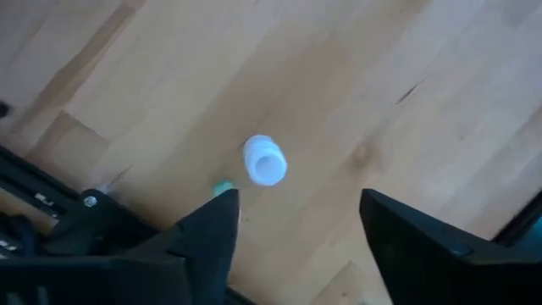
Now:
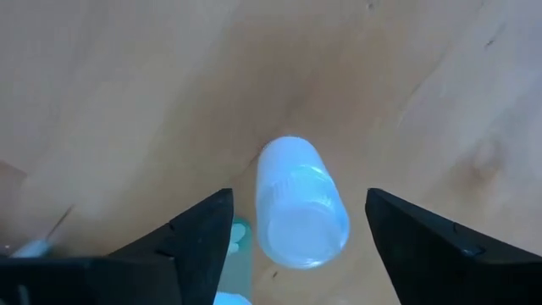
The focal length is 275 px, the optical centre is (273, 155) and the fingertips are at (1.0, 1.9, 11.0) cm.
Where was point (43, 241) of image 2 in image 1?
[108, 186]
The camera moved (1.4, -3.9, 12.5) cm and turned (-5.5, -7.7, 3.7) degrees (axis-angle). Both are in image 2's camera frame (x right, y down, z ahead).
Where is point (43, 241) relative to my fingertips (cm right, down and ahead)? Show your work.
Match in image 1: (108, 186)
Lens distortion: small
Corrected for the turn = (108, 186) rotated by (5.5, 7.7, -3.7) degrees = (157, 167)
Disparity in x = 157 − 43 = 114 px
Pixels from centre = 157 − 273 = -116 px
Depth = (focal length × move right − pixels from centre × move ahead) / disparity = (275 × 1.4 − (-116) × 12.5) / 114 = (385 − (-1450)) / 114 = 1835 / 114 = 16.1 cm
Right of the camera ≈ -13.7 cm
Down from the camera ≈ 5.1 cm
Offset = (right, down, depth) − fingertips = (-13.7, 5.1, 16.1) − (1.0, 1.9, 11.0) = (-14.7, 3.2, 5.1) cm
Between the fingers? no
